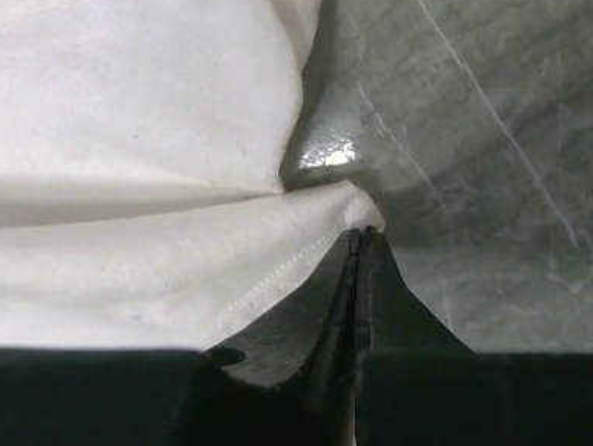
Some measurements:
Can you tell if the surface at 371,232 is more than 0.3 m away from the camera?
no

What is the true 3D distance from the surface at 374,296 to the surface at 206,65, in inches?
They're about 2.8 in apart.

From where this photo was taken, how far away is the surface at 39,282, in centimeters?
Roughly 18.5 cm.

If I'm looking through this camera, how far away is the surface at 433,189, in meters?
Roughly 0.144 m from the viewpoint.

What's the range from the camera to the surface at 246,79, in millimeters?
Maybe 141 mm.

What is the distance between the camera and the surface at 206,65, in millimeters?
Somewhere near 143 mm.

